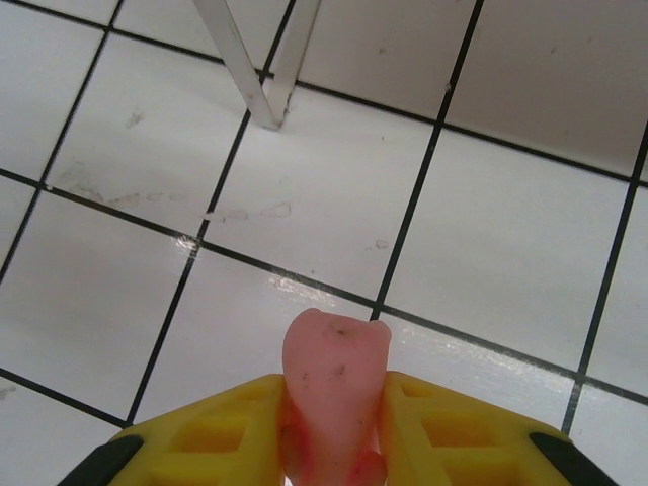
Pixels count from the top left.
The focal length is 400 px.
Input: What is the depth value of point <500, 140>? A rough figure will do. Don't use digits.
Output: Twenty-one centimetres
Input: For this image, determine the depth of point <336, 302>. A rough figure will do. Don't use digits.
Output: Twenty centimetres
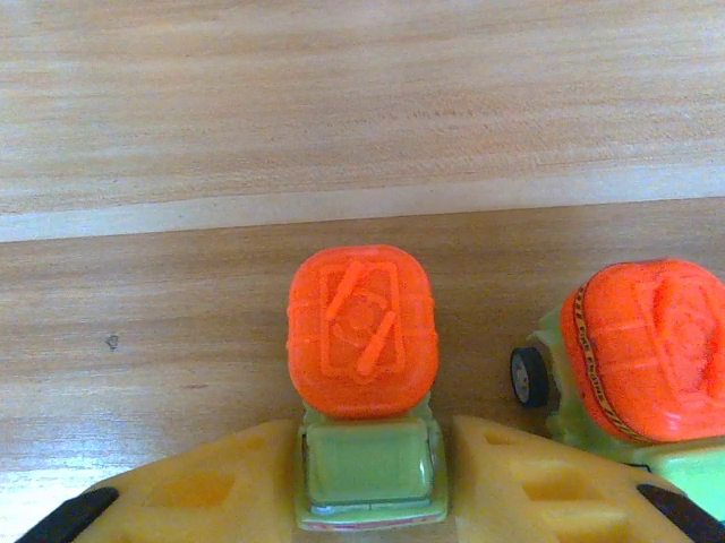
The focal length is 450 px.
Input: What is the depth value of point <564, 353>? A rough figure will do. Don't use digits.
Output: Nine centimetres
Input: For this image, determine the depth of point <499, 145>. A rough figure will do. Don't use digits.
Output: Thirteen centimetres
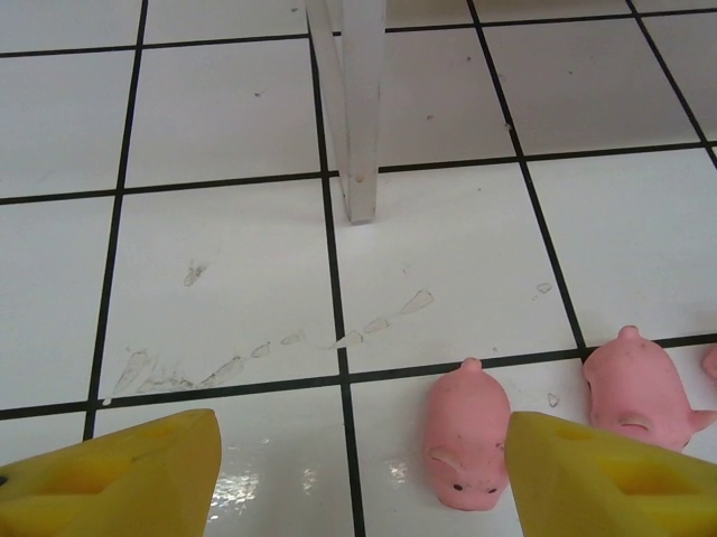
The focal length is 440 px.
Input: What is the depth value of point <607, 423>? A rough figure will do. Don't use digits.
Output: Sixteen centimetres
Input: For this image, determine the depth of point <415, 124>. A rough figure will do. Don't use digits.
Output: Twenty-three centimetres
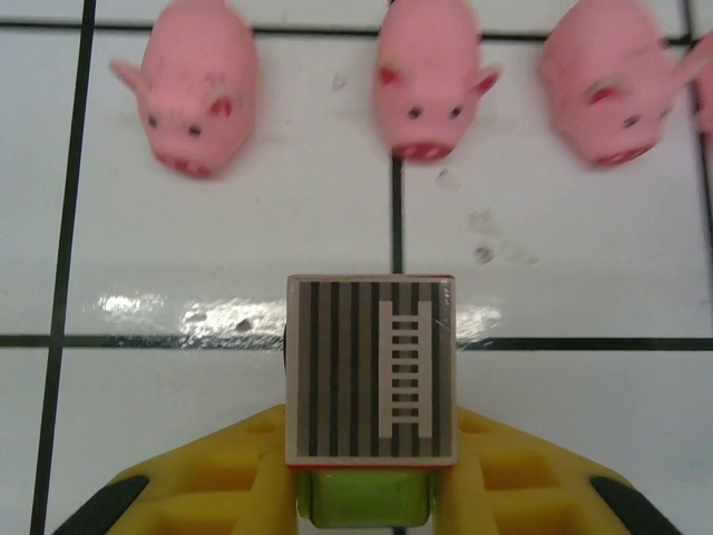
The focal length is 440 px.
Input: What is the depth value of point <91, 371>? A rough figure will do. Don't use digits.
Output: Thirteen centimetres
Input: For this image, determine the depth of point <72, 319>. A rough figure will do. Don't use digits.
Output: Thirteen centimetres
